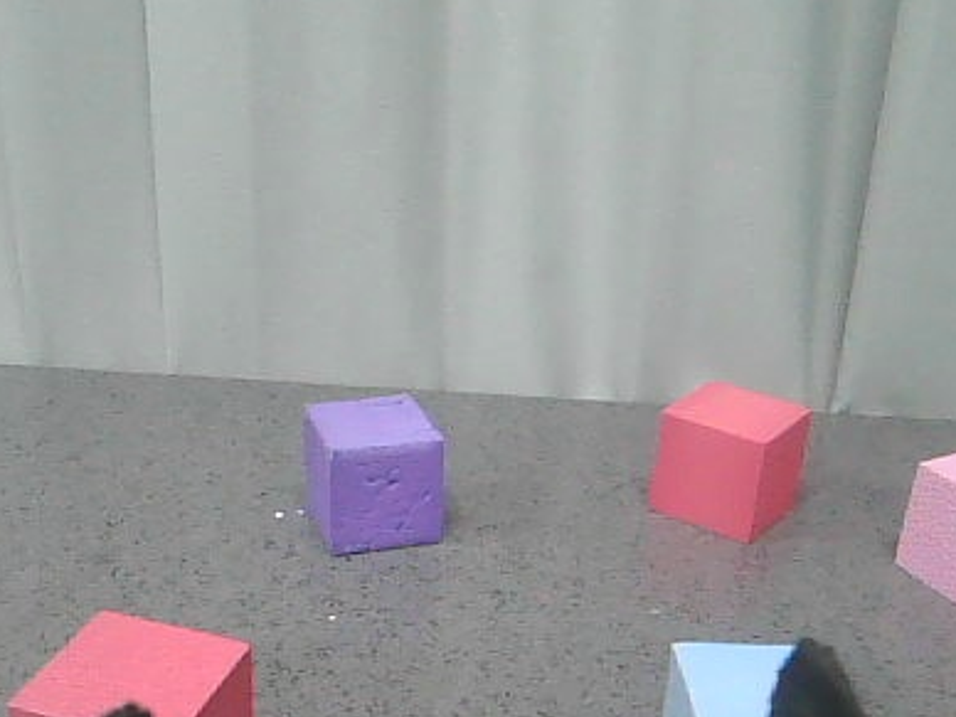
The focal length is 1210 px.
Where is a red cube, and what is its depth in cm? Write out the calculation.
Position in the image: (730, 449)
Edges: (660, 440), (800, 481)
Span in the image = √((800 − 660)² + (481 − 440)²) = 146 px
True span ≈ 8.3 cm
Distance from the camera = focal length × true span / span in the image = 1210 × 8.3 / 146 = 68.8 cm
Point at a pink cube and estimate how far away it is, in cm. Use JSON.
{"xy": [188, 676], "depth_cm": 42.0}
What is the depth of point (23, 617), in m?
0.554
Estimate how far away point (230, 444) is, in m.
0.722
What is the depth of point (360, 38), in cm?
71.1
